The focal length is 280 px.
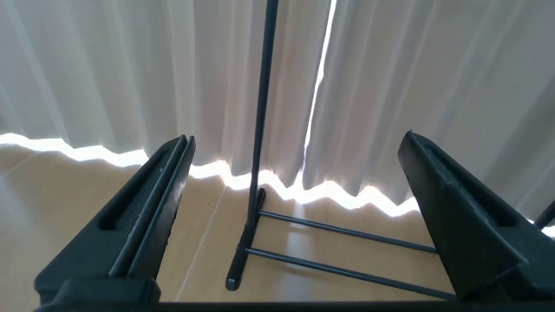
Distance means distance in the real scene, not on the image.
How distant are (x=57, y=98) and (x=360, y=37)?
3.644 ft

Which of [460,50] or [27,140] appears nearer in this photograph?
[460,50]

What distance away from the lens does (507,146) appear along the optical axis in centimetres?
89.1

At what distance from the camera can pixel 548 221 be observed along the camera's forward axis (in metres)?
0.688

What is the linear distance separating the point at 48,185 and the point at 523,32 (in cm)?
157.4

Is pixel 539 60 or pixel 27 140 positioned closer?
pixel 539 60

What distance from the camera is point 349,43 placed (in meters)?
0.797

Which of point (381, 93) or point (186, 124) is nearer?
point (381, 93)

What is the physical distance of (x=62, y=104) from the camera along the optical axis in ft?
3.596

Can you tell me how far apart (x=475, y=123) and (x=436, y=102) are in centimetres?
14.9

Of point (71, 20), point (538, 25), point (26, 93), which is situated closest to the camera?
point (538, 25)

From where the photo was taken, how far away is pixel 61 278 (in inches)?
4.18

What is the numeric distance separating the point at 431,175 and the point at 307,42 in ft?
2.394

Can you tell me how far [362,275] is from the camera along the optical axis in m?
0.861

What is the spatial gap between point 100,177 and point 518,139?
1.472 metres

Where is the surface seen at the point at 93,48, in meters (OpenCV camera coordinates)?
(-0.586, -0.349, 0.924)

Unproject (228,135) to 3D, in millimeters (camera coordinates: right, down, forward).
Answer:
(-167, -73, 1067)

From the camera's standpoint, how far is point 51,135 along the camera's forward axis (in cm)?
121.9

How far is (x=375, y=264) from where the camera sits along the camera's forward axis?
91.1 centimetres

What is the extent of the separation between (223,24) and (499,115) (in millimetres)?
864

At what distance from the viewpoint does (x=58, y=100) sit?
1.087 meters

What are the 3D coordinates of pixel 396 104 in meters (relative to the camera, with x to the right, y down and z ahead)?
(0.382, -0.156, 0.871)

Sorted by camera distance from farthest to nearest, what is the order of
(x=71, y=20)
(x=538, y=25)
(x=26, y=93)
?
(x=26, y=93) → (x=71, y=20) → (x=538, y=25)
